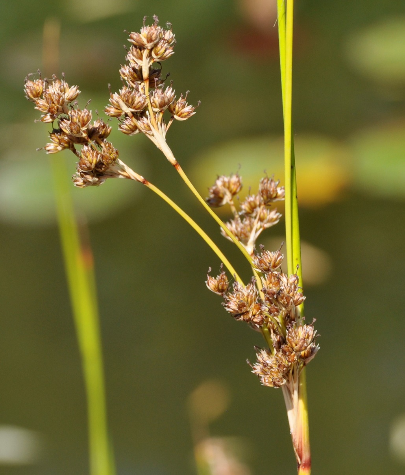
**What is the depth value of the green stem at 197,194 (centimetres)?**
The camera is 12.9 centimetres from the green stem at 197,194.

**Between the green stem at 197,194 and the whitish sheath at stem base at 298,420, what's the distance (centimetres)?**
roughly 4.0 centimetres

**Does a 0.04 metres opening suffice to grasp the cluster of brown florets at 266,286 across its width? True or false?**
True.

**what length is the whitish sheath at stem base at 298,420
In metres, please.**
That's around 0.017 metres.

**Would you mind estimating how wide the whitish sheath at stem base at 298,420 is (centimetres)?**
My estimate is 0.3 centimetres.

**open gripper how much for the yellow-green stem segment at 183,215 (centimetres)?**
The yellow-green stem segment at 183,215: about 0.1 centimetres.

